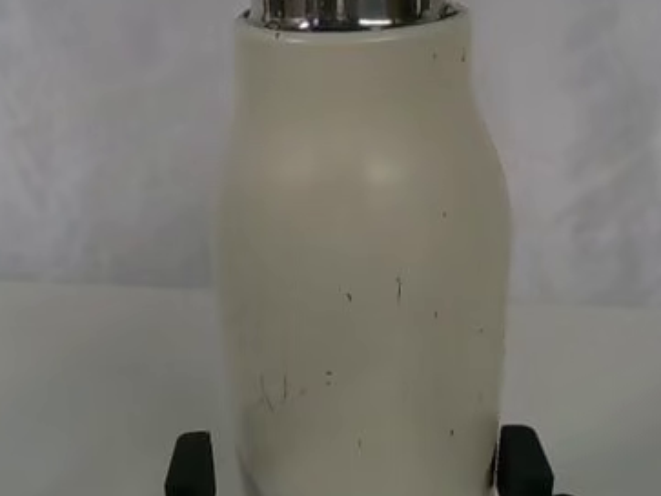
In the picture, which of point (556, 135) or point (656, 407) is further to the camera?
point (556, 135)

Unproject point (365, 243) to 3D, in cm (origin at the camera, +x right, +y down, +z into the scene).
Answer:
(0.6, -0.1, 13.0)

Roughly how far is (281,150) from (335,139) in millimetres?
12

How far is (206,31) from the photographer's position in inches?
17.38

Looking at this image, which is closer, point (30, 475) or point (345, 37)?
point (345, 37)

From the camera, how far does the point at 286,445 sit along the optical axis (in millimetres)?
161

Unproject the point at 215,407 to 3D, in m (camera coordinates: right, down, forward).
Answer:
(-0.057, 0.078, 0.357)

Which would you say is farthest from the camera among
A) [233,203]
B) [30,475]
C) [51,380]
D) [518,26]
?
[518,26]

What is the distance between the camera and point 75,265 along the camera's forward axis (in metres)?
0.55

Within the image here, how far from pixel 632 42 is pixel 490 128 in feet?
0.31

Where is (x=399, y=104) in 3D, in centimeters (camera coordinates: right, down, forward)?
(1.3, -2.7, 13.3)

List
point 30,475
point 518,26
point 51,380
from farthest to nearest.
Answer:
point 518,26 → point 51,380 → point 30,475

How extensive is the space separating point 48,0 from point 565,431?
396 millimetres

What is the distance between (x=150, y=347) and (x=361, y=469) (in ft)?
0.88

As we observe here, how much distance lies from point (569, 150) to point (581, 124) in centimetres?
1.8

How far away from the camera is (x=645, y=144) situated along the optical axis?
1.435 ft

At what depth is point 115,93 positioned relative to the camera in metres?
0.47

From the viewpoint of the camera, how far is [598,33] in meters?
0.41

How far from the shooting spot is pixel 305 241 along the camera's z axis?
0.433 feet

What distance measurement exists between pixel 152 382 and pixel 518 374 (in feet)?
0.62

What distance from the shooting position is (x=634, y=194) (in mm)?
452

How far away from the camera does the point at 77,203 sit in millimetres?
519

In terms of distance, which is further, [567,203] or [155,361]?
[567,203]
